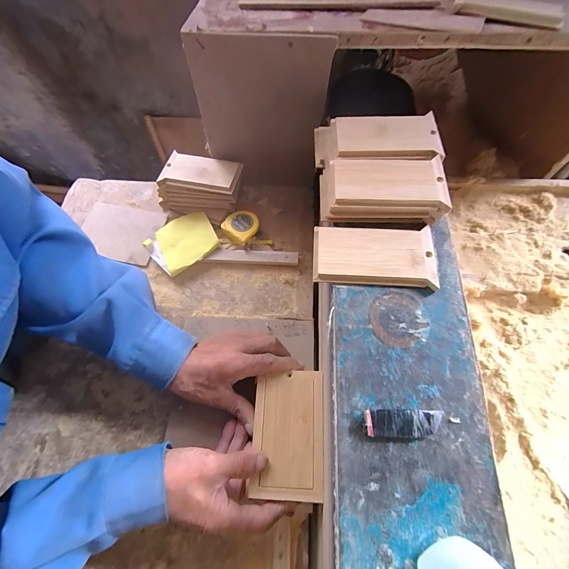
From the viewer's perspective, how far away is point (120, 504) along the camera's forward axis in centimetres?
25.4

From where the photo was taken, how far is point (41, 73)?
105.5cm

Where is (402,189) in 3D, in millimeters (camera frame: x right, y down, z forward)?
(126, -101, 318)

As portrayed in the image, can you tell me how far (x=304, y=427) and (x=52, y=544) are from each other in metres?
0.231

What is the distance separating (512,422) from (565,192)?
1.353 ft

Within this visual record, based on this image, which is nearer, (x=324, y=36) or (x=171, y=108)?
(x=324, y=36)

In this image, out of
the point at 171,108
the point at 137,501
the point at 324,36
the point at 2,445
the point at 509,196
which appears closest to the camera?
the point at 137,501

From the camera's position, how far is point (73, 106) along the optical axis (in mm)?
1180

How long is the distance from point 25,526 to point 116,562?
0.508 ft

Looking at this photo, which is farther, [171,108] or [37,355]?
[171,108]

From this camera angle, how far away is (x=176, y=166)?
1.586ft

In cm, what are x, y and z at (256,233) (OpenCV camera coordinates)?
(-4.5, -8.2, 48.3)

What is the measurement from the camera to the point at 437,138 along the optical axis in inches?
13.66

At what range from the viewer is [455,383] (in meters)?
0.263

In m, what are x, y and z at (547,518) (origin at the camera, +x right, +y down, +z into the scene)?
(0.294, 0.261, 0.333)

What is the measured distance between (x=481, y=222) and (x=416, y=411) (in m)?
0.381

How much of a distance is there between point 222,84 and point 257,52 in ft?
0.204

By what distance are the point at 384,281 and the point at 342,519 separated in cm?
20.2

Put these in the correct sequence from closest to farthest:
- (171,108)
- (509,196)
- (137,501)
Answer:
(137,501), (509,196), (171,108)

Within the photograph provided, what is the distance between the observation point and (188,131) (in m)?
1.161

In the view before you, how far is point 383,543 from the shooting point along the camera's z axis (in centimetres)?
21.8

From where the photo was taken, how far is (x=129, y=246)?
492 mm

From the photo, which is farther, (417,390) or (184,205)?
(184,205)
